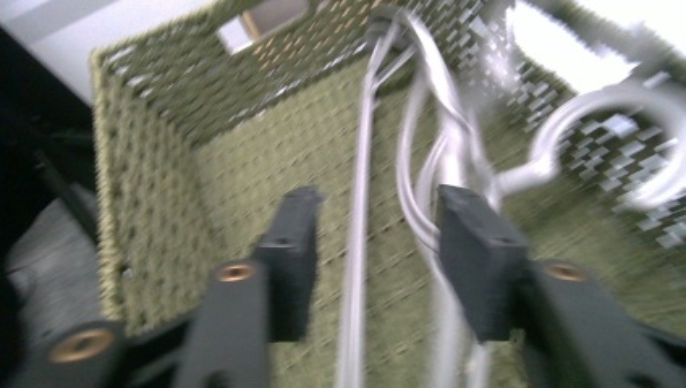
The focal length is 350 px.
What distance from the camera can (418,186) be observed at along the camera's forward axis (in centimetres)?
25.8

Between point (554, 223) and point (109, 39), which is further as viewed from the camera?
point (109, 39)

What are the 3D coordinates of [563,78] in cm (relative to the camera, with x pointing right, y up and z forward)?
(12.7, 6.7, 20.1)

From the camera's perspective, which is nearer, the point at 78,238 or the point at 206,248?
the point at 206,248

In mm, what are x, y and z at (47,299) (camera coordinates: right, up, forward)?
(-843, -302, 991)

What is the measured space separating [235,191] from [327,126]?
10.0cm

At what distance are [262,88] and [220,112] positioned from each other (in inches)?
1.84

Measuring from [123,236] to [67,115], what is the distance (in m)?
1.115

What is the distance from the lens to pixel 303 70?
0.348 m

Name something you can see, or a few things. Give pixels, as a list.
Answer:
- thin hanger bar (361,243)

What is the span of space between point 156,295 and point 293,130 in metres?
0.193

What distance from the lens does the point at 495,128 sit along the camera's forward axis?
270 millimetres

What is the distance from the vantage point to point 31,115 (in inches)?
36.72

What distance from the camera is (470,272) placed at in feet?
0.274

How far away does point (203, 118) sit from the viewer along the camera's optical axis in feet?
1.090

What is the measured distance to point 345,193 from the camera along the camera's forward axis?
277 mm

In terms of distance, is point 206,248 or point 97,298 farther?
point 97,298

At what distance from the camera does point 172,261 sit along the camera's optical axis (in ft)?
0.670
